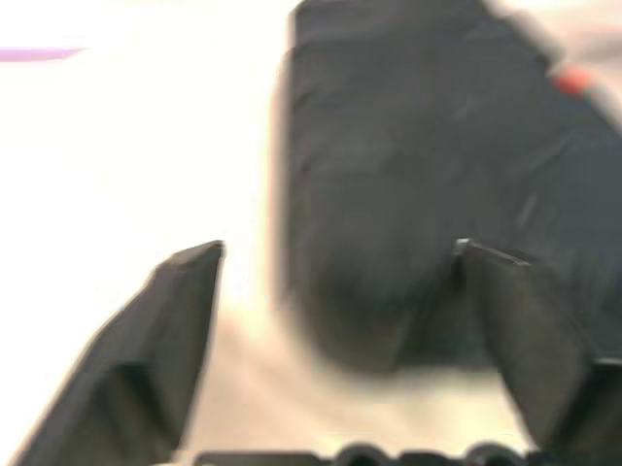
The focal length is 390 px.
Q: How far off is pixel column 298, row 24 from pixel column 462, row 116?
(A) 201 millimetres (B) 336 millimetres (C) 121 millimetres (D) 559 millimetres
A: (C) 121 millimetres
Q: What is the depth value of pixel column 462, row 116?
(A) 141 millimetres (B) 86 millimetres
A: (A) 141 millimetres
Q: Which is farther out, pixel column 406, row 284 or pixel column 385, row 150?
(A) pixel column 385, row 150 (B) pixel column 406, row 284
A: (A) pixel column 385, row 150
Q: In this image, is pixel column 298, row 24 over 300 millimetres away from the camera?
(A) No (B) Yes
A: (A) No
